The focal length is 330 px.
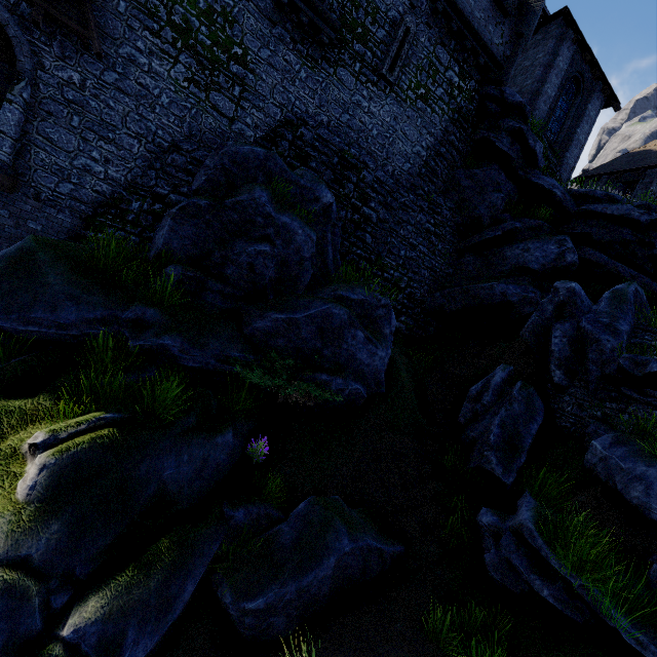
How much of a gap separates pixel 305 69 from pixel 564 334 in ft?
42.4

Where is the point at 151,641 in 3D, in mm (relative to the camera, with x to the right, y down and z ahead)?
(-2350, 4148, 4359)

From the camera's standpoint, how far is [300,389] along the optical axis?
7.38m

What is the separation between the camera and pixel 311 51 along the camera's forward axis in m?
12.0

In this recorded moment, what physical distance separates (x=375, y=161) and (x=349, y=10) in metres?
5.20

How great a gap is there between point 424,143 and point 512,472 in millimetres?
13780

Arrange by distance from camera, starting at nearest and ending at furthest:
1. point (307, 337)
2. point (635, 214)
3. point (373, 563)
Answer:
point (373, 563) → point (307, 337) → point (635, 214)

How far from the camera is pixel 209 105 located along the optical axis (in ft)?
35.9

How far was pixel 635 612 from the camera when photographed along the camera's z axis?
13.7ft

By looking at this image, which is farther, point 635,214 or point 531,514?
point 635,214

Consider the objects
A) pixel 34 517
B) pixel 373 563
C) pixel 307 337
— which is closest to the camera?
pixel 34 517

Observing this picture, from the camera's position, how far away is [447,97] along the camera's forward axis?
14.9 metres

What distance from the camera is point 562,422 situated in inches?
384

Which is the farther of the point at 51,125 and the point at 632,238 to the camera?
the point at 632,238

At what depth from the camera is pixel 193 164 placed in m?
10.6

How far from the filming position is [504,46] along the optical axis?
15219 mm

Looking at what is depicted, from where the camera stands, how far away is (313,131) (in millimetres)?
12438

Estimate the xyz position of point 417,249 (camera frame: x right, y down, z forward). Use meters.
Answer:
(4.13, -3.66, 15.29)

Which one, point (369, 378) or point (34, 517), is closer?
point (34, 517)

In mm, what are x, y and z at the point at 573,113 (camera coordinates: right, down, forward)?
(13916, -12224, 18672)

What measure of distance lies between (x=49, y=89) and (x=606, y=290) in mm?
22597

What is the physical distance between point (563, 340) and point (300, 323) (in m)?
8.54

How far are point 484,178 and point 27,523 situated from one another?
62.0 feet
